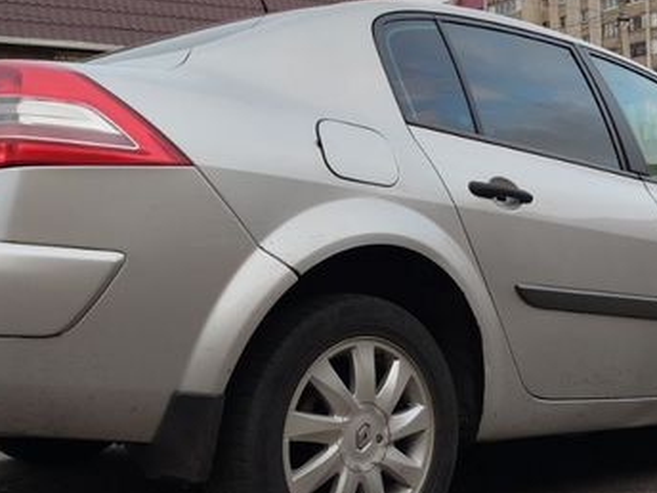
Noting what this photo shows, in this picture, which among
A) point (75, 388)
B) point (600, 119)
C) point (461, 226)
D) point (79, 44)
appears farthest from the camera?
point (79, 44)

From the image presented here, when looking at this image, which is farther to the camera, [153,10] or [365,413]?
[153,10]

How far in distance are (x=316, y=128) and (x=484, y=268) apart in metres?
0.62

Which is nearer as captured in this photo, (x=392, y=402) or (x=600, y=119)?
(x=392, y=402)

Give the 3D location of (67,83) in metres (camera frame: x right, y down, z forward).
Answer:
(-0.61, -0.38, 2.53)

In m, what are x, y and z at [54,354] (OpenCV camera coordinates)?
(-0.60, 0.24, 2.38)

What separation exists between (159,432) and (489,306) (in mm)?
1023

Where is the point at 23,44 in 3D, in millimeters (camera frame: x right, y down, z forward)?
(-4639, -3072, 16626)

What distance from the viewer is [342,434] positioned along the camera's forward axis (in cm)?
267

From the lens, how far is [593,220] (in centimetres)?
332

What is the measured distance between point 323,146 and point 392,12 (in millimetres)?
677

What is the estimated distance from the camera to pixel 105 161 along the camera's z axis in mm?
2439

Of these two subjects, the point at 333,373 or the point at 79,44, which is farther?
the point at 79,44

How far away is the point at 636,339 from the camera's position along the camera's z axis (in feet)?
11.2

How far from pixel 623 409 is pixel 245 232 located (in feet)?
5.15

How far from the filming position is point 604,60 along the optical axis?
12.7ft

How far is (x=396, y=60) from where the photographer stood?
10.3 ft

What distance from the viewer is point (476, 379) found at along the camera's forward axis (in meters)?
3.08

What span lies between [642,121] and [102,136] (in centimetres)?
215

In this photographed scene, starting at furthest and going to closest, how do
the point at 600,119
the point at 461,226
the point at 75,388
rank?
the point at 600,119 > the point at 461,226 > the point at 75,388

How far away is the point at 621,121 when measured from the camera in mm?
3723

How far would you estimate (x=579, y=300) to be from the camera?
10.6 feet

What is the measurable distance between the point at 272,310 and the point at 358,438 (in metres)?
0.39
